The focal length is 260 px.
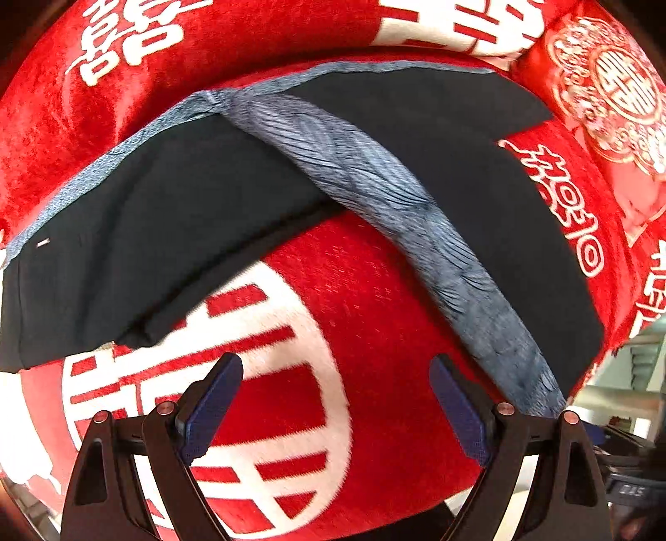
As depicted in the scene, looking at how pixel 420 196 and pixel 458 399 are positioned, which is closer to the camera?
pixel 458 399

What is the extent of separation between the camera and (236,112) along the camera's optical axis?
172 mm

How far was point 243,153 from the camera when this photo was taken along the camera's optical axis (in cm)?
16.1

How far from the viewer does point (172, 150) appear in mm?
166

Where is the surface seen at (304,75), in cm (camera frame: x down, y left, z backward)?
(-19.9, 2.9, -18.6)

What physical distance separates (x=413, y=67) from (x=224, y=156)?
23.5cm

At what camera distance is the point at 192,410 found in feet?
0.255

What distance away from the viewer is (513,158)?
18.2 centimetres

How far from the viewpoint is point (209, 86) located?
193 mm

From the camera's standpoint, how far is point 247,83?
198 mm

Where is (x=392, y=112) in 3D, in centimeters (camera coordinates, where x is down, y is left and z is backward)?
(-14.0, -4.8, -17.5)

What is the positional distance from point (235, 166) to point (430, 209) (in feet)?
0.449

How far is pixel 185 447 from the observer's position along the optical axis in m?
0.065

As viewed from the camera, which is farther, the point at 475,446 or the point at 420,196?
the point at 420,196

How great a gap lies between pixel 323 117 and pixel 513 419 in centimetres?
20.3

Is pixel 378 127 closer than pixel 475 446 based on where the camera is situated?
No

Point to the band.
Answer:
[395,199]

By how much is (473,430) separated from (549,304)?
146 millimetres
